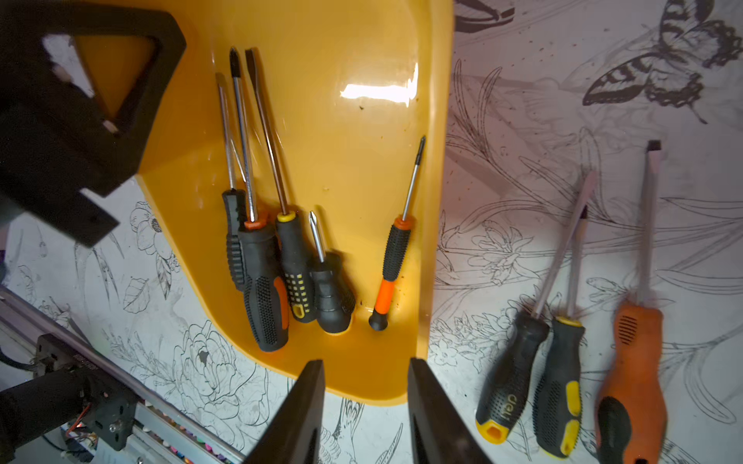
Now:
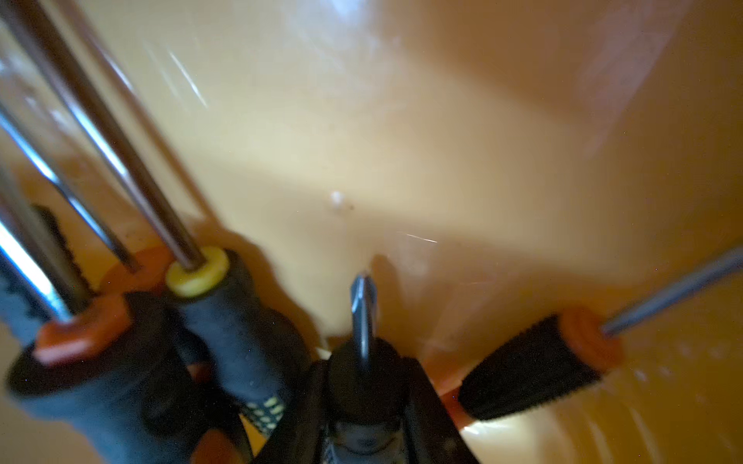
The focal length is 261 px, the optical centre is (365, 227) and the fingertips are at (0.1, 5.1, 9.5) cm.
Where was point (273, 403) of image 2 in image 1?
[300, 277]
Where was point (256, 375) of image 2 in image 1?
[296, 261]
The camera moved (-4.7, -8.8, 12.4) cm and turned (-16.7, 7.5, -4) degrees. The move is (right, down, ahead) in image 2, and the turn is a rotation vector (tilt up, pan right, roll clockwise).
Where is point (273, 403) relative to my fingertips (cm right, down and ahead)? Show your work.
In image 1: (300, 277)
Lens distortion: small
Corrected for the turn = (300, 277) rotated by (16.7, -7.5, 4) degrees = (262, 195)
Shift in y = 195 - 403 = -208 px
Pixels from centre = 195 - 227 = -32 px
Depth = (focal length · move down - pixels from centre · move ahead) / shift = (261 · (-8.8) - (-32) · 12.4) / (-208) = (-2296.8 - (-396.8)) / (-208) = -1900 / (-208) = 9.1 cm
Right of the camera ≈ -3.2 cm
Down from the camera ≈ 5.7 cm
From the fingertips = (right, down, depth) - fingertips = (-3.2, 5.7, 9.1) - (0.1, 5.1, 9.5) = (-3.3, 0.6, -0.4) cm
Between the fingers? maybe
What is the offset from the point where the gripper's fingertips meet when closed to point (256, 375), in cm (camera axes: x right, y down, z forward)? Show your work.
In image 1: (296, 261)
Lens distortion: small
Corrected for the turn = (296, 261) rotated by (16.7, -7.5, 4) degrees = (257, 178)
Shift in y = 178 - 375 = -197 px
Pixels from centre = 178 - 227 = -49 px
Depth = (focal length · move down - pixels from centre · move ahead) / shift = (261 · (-8.8) - (-49) · 12.4) / (-197) = (-2296.8 - (-607.6)) / (-197) = -1689.2 / (-197) = 8.6 cm
Right of the camera ≈ -3.6 cm
Down from the camera ≈ 4.5 cm
From the fingertips = (right, down, depth) - fingertips = (-3.6, 4.5, 8.6) - (0.1, 5.1, 9.5) = (-3.7, -0.6, -0.9) cm
Between the fingers? maybe
